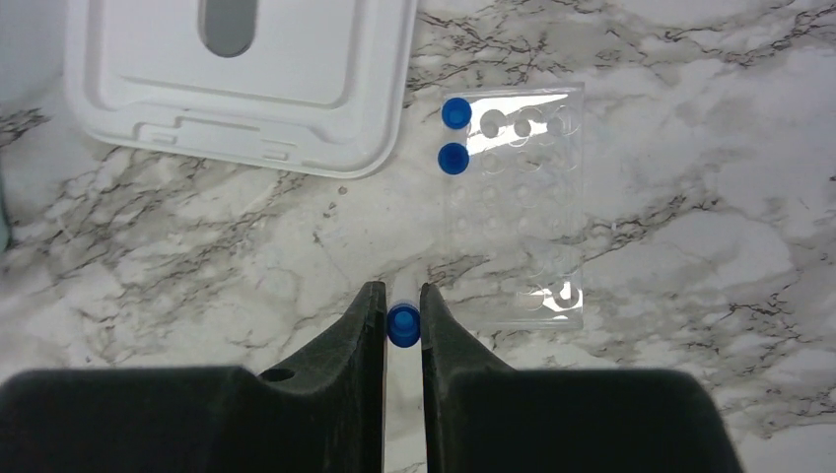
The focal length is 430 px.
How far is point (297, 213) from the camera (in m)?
0.28
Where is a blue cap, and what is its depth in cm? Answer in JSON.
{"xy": [401, 317], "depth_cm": 14.1}
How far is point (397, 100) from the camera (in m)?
0.25
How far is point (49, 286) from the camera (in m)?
0.30
